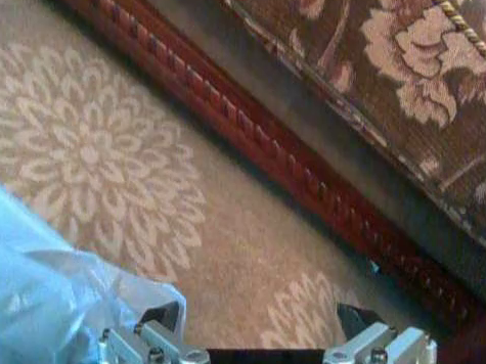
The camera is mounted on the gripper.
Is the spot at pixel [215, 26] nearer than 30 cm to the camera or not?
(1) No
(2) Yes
(1) No
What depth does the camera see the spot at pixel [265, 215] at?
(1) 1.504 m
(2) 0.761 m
(2) 0.761 m
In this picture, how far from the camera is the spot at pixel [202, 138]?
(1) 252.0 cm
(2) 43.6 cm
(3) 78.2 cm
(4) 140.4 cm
(3) 78.2 cm
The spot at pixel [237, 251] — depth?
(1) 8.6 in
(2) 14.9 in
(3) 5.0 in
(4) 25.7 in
(4) 25.7 in
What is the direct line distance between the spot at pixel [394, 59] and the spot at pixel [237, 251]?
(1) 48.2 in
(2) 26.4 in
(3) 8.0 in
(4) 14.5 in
(4) 14.5 in
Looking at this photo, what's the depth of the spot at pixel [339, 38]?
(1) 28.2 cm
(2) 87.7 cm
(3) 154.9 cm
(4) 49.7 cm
(4) 49.7 cm
